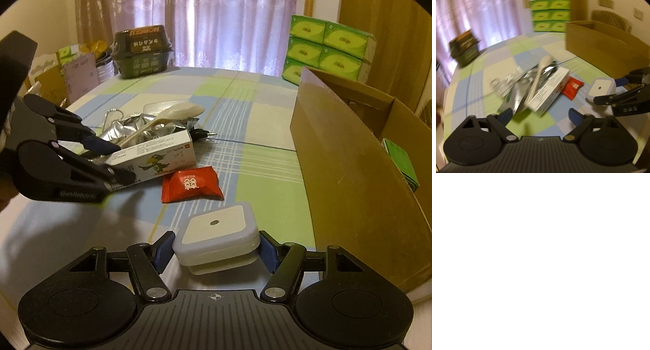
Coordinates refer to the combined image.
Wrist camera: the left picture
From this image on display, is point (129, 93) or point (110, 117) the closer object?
point (110, 117)

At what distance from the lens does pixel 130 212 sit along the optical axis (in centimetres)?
21.2

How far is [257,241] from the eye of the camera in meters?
0.112

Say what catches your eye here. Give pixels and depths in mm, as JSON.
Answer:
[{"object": "checked tablecloth", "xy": [242, 88], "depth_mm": 493}, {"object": "open cardboard box", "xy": [351, 183], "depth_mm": 133}, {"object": "square white night light", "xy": [216, 233], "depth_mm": 117}, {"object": "dark noodle bowl", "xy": [143, 51], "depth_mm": 495}, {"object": "red snack packet", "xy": [191, 185], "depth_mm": 222}]

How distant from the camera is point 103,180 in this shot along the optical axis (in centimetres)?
15.0

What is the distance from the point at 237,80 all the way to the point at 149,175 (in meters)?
0.458

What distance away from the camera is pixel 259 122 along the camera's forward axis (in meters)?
0.363

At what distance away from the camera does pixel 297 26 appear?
17.26 inches

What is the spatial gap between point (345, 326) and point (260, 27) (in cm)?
156.6

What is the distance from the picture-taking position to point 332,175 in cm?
16.8

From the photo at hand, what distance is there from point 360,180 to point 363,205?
1.9 cm

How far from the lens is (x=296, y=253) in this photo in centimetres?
8.4

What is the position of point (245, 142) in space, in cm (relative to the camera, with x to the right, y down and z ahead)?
(4.9, -6.9, 31.4)

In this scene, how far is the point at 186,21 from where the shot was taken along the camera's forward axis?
1090 millimetres

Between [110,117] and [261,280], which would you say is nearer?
[261,280]

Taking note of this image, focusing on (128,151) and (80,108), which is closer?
(128,151)

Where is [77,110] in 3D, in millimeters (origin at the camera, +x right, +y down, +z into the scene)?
(-353, -196, 409)

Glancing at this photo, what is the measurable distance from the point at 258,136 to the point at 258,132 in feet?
0.050
